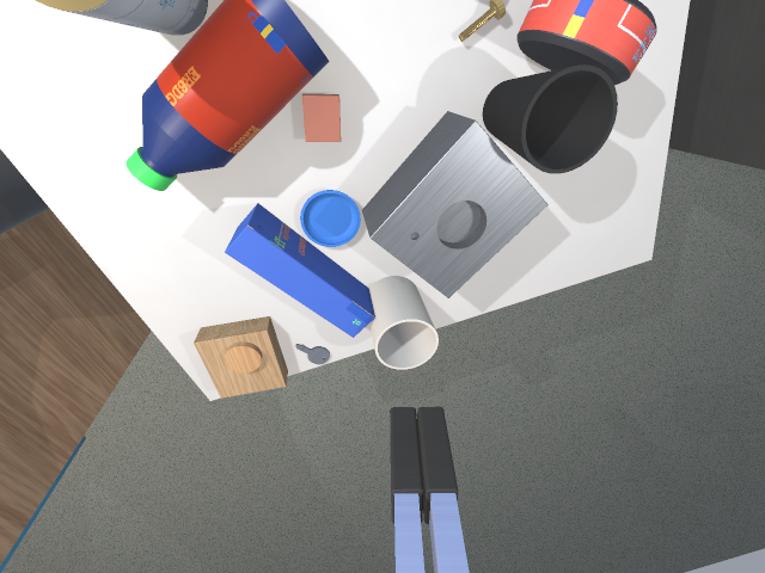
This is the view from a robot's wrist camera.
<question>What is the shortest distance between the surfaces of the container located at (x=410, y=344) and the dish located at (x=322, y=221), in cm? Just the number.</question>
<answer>6</answer>
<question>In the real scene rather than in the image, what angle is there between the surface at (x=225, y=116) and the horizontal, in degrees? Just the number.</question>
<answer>23</answer>
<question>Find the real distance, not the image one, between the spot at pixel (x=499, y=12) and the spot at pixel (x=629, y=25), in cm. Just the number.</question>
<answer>9</answer>
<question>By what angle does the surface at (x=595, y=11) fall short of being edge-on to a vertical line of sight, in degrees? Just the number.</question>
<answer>60</answer>
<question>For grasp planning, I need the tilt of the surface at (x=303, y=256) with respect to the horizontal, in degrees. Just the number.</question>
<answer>90</answer>
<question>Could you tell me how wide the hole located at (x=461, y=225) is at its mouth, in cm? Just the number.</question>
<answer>4</answer>
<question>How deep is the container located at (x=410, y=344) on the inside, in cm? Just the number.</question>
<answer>8</answer>
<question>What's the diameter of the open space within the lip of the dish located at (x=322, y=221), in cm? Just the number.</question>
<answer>5</answer>
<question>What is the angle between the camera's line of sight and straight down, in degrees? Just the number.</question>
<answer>32</answer>
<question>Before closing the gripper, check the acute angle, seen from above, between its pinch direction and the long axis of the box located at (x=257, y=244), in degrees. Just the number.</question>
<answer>47</answer>
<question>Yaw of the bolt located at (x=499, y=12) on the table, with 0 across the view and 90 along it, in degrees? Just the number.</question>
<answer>36</answer>
